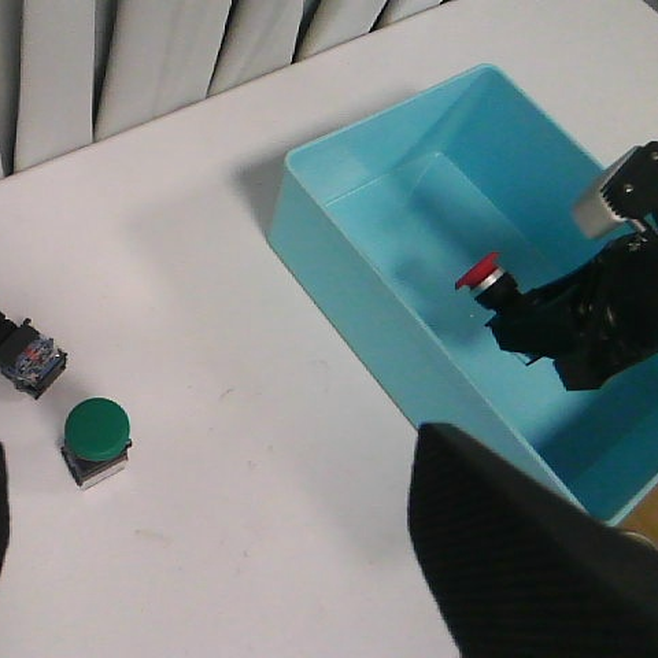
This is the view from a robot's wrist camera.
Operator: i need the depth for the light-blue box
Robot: 653 millimeters
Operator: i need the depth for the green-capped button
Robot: 401 millimeters
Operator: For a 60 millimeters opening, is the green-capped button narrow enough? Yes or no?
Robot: yes
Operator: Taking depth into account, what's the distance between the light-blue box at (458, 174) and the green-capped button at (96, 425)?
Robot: 438 millimeters
